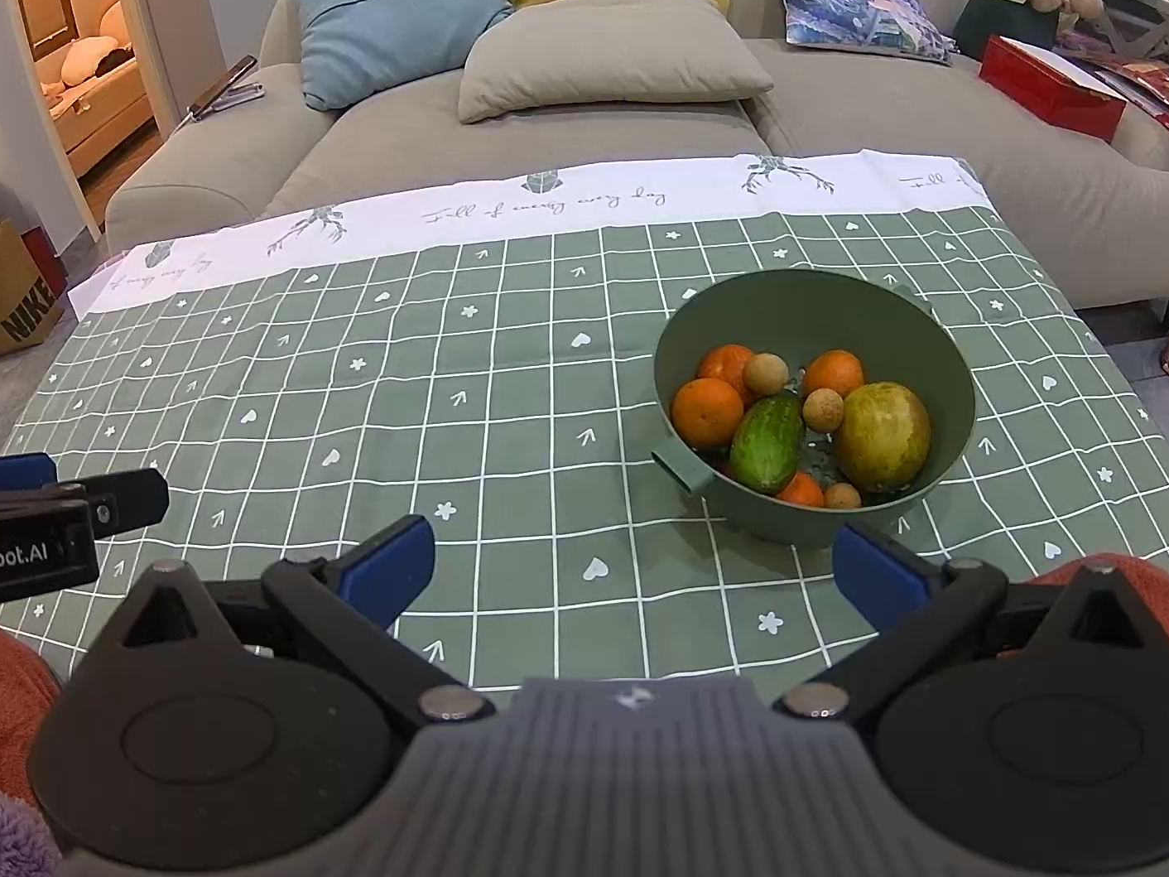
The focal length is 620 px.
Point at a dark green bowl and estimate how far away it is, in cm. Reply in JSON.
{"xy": [794, 315], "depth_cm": 42.8}
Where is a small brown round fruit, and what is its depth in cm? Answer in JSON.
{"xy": [821, 409], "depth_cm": 35.7}
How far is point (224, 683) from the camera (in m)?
0.05
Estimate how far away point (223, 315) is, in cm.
55.6
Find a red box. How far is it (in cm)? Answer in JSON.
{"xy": [1033, 84], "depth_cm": 84.8}
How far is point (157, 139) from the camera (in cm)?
249.7
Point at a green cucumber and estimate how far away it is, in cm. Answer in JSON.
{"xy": [767, 443], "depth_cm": 29.7}
